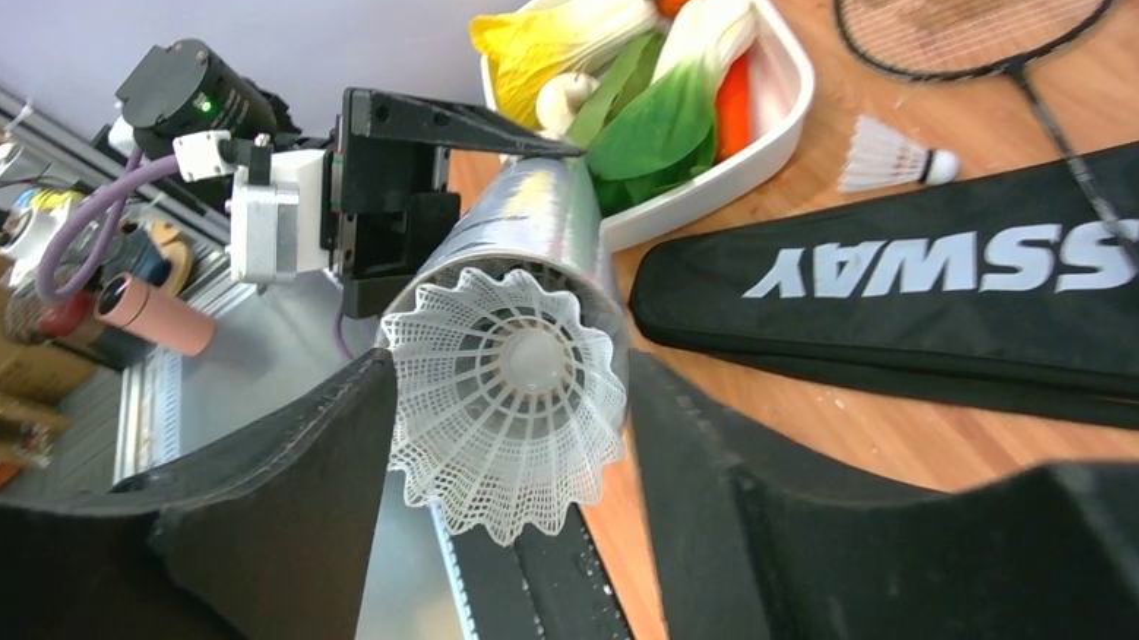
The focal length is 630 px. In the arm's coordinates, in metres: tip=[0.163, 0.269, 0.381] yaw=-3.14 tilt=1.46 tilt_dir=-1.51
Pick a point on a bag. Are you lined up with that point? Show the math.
Bag: pixel (949, 292)
Going straight down, the gripper lands at: (528, 390)
Error right in the image: about 0.160 m
Error up in the image: about 0.164 m
Image right, in the arm's axes = (cos(yaw), sin(yaw)) = (cos(-3.14), sin(-3.14)) = (-1.000, -0.002)
Image up, in the arm's axes = (-sin(yaw), cos(yaw)) = (0.002, -1.000)
Move = error right * image right + error up * image up = 0.160 * (-1.000, -0.002) + 0.164 * (0.002, -1.000) = (-0.160, -0.164) m
Goal = tip + move = (0.163, 0.269) + (-0.160, -0.164) = (0.003, 0.105) m
Distance to move = sqrt((-0.160)^2 + (-0.164)^2) = 0.229 m
Lined up (within 0.02 m)? 0.229 >= 0.02, so no
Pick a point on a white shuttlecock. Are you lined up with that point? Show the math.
White shuttlecock: pixel (889, 161)
Going straight down, the gripper lands at: (528, 390)
Error right in the image: about 0.153 m
Error up in the image: about 0.270 m
Image right, in the arm's axes = (cos(yaw), sin(yaw)) = (cos(-3.14), sin(-3.14)) = (-1.000, -0.002)
Image up, in the arm's axes = (-sin(yaw), cos(yaw)) = (0.002, -1.000)
Move = error right * image right + error up * image up = 0.153 * (-1.000, -0.002) + 0.270 * (0.002, -1.000) = (-0.152, -0.270) m
Goal = tip + move = (0.163, 0.269) + (-0.152, -0.270) = (0.011, -0.001) m
Distance to move = sqrt((-0.152)^2 + (-0.270)^2) = 0.310 m
Lined up (within 0.02 m)? 0.310 >= 0.02, so no
